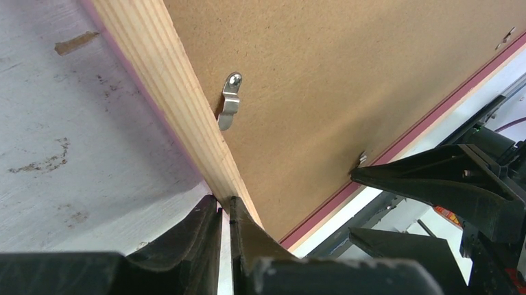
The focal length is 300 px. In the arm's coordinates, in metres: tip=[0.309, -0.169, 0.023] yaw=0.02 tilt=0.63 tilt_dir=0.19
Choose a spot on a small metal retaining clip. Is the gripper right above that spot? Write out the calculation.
Small metal retaining clip: at (228, 101)
Where the gripper would land: (206, 181)
Error right in the picture ≈ 0.008 m
Error up in the picture ≈ 0.052 m
Picture right, in the arm's axes = (cos(yaw), sin(yaw)) = (cos(0.02), sin(0.02)) = (1.000, 0.020)
Picture up, in the arm's axes = (-sin(yaw), cos(yaw)) = (-0.020, 1.000)
Move = error right × picture right + error up × picture up = 0.008 × (1.000, 0.020) + 0.052 × (-0.020, 1.000) = (0.007, 0.052) m
Goal = tip + move = (0.309, -0.169) + (0.007, 0.052) = (0.316, -0.117) m
Distance to move = √(0.007² + 0.052²) = 0.052 m
Lined up (within 0.02 m)? 0.052 ≥ 0.02, so no
